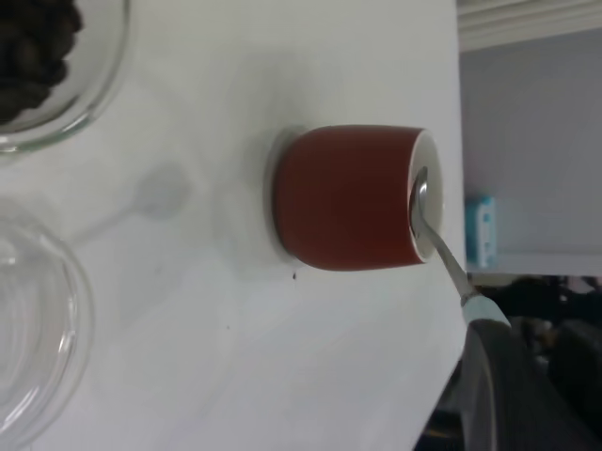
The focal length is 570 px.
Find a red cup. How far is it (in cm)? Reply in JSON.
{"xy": [343, 198], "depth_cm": 32.4}
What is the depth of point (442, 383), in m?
0.740
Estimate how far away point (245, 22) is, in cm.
32.8
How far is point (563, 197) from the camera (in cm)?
149.5
